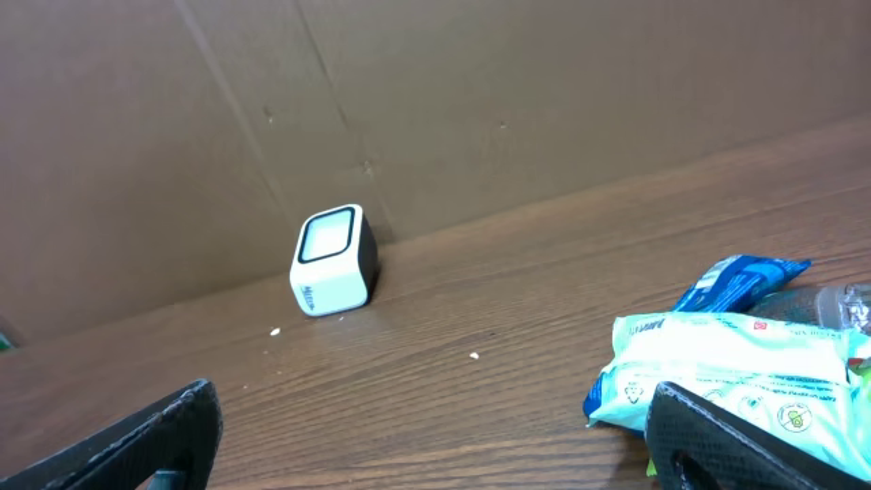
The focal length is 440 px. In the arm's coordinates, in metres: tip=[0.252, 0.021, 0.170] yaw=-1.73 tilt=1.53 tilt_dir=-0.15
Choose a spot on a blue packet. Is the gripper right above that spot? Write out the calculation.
Blue packet: pixel (745, 276)
Going straight down, the gripper lands: below the image
Error right in the image ~ 0.177 m
Error up in the image ~ 0.190 m
Image right, in the arm's axes = (cos(yaw), sin(yaw)) = (cos(-1.73), sin(-1.73)) = (-0.159, -0.987)
Image up, in the arm's axes = (-sin(yaw), cos(yaw)) = (0.987, -0.159)
Move = error right * image right + error up * image up = 0.177 * (-0.159, -0.987) + 0.190 * (0.987, -0.159) = (0.159, -0.205) m
Goal = tip + move = (0.252, 0.021) + (0.159, -0.205) = (0.411, -0.184) m
Distance to move = sqrt(0.159**2 + (-0.205)**2) = 0.259 m
Lined up (within 0.02 m)? 0.259 >= 0.02, so no
